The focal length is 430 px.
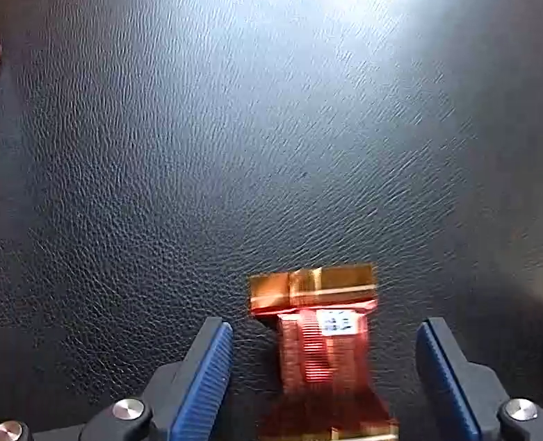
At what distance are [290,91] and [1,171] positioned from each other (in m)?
0.134

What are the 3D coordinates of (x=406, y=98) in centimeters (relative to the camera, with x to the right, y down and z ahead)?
(6.4, -5.9, 19.1)

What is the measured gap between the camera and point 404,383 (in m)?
0.130

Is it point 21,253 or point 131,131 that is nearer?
point 21,253

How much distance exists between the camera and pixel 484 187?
17.0 cm

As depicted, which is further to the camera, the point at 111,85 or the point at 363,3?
the point at 363,3

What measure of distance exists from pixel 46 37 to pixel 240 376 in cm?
20.1

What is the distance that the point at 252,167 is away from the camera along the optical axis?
0.166 m

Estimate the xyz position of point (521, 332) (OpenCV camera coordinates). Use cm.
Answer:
(9.4, 4.4, 13.9)

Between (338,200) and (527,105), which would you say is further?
(527,105)

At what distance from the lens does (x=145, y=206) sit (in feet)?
0.506

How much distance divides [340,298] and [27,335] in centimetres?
10.7

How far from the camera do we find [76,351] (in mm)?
127

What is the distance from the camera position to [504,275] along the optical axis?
0.151 m

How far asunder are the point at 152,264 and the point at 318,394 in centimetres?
7.1

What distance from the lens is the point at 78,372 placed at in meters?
0.124

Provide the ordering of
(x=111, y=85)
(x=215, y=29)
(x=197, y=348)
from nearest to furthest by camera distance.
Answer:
(x=197, y=348) → (x=111, y=85) → (x=215, y=29)

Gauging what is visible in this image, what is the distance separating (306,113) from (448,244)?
0.266ft

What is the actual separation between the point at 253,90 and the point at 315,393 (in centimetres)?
13.1

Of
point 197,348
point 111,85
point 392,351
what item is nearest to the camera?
point 197,348

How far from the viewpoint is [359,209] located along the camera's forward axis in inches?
6.30

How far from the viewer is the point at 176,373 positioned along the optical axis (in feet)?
0.304

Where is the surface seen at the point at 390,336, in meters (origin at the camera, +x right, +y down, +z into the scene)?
(0.040, 0.040, 0.138)
